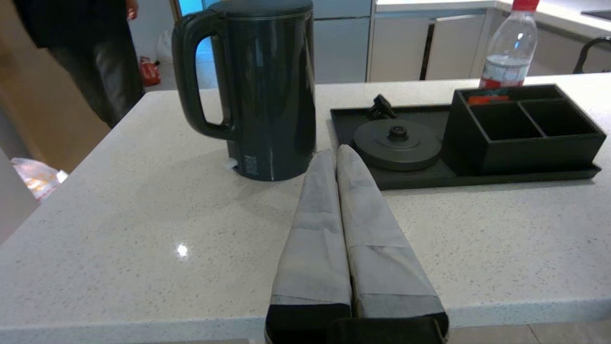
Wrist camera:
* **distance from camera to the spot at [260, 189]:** 466 millimetres
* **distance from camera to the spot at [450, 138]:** 533 millimetres
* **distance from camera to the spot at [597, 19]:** 1302 millimetres
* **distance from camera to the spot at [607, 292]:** 321 millimetres
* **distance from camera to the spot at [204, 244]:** 383 millimetres
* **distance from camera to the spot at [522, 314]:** 321 millimetres
